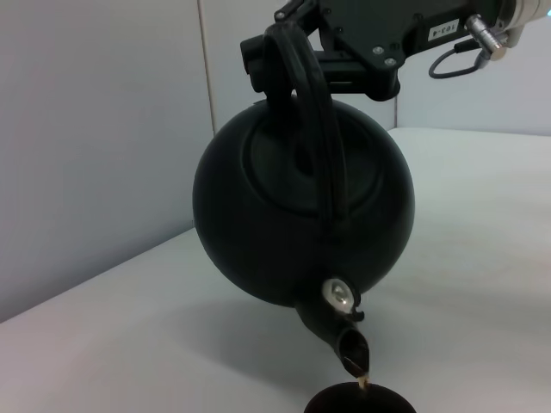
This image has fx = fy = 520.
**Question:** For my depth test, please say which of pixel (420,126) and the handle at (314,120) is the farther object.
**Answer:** Pixel (420,126).

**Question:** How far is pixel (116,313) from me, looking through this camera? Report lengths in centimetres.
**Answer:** 39.2 cm.

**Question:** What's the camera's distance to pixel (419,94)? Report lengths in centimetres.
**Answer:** 80.1 cm.

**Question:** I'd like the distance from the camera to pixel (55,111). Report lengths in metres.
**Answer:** 0.406 m.

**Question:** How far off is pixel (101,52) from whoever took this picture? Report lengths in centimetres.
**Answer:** 42.4 cm.

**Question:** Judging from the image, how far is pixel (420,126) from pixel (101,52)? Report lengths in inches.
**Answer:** 21.2 in.

